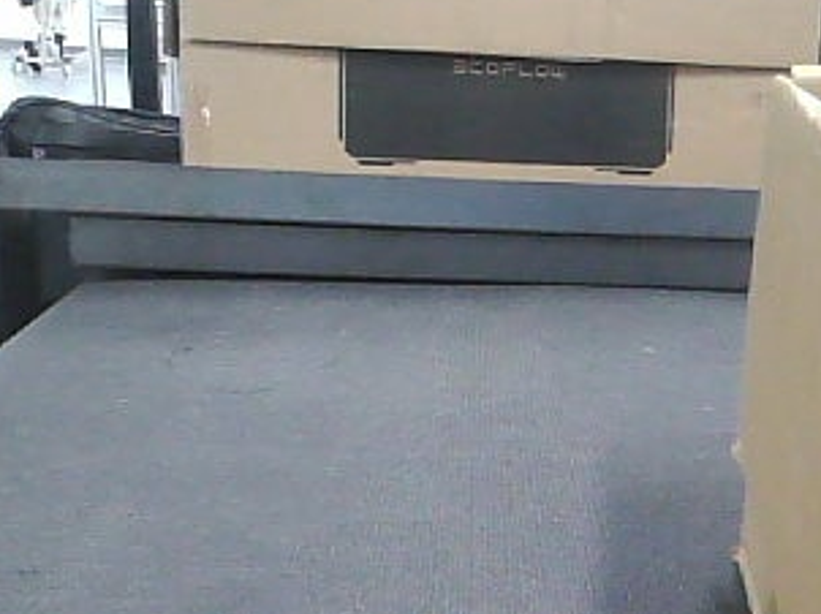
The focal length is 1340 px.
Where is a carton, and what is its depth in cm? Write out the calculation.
Position in the image: (460, 20)
Edge pixels: (178, 7), (819, 33)
Size in pixels = sqrt((819 - 178)^2 + (33 - 7)^2) = 642 px
True size: about 45.3 cm
Distance = focal length * true size / size in pixels = 1340 * 45.3 / 642 = 94.6 cm
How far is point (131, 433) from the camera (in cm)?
68.4
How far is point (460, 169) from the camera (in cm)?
97.3
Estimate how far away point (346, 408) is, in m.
0.73
